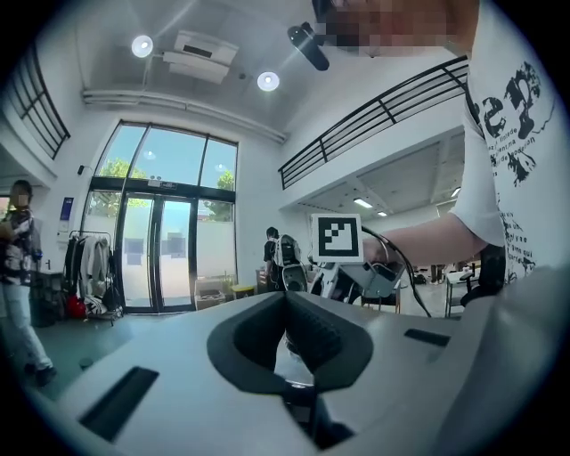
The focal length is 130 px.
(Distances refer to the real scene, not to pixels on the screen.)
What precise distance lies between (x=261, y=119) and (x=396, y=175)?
4562mm

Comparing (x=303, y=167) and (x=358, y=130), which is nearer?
(x=358, y=130)

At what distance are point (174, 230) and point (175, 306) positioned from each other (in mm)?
1788

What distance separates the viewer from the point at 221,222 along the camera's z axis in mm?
3360

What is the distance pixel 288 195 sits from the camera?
399.2 cm

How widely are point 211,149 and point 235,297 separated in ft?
13.619

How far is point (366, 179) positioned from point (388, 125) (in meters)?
1.432

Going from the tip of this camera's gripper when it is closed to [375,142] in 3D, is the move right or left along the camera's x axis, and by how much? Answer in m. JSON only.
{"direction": "right", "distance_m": 1.713}

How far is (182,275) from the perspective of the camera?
2.580 metres

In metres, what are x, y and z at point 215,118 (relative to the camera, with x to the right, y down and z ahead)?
(-2.169, -3.407, 3.299)

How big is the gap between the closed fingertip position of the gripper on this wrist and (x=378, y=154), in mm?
2917

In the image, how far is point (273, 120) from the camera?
13.372ft

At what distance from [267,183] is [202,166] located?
199.2 centimetres

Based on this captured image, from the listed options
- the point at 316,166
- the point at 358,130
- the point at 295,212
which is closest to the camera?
the point at 358,130

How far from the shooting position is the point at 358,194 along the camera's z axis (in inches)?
152.84

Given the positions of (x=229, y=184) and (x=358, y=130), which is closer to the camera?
(x=358, y=130)

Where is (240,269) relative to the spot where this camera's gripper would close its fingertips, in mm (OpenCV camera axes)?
(-1100, 1024, 3136)

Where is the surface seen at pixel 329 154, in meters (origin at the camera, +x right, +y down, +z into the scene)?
(1.088, -1.757, 2.951)

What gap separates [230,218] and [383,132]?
13.144 ft

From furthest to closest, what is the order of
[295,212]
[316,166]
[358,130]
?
[295,212], [316,166], [358,130]

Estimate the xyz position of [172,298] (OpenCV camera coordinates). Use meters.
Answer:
(-2.541, 1.639, 2.334)

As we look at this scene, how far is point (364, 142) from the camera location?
2.183 meters

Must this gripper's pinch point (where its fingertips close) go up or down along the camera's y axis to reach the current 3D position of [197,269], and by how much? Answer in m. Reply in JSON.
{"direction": "down", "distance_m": 0.952}

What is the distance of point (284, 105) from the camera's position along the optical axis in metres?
3.555

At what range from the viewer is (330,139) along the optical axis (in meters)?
2.914

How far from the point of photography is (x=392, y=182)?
10.188 ft
